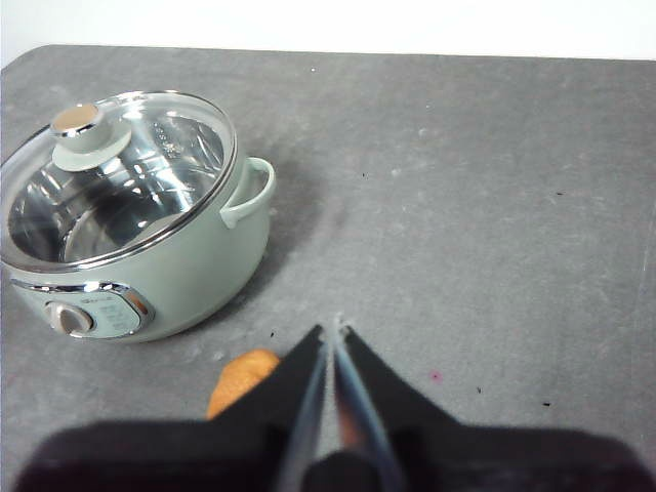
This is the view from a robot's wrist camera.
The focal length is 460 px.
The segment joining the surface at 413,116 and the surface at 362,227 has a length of 21.1cm.
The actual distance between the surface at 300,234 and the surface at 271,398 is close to 45.0cm.
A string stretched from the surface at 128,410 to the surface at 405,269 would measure 29.6cm.
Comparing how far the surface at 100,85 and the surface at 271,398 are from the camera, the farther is the surface at 100,85.
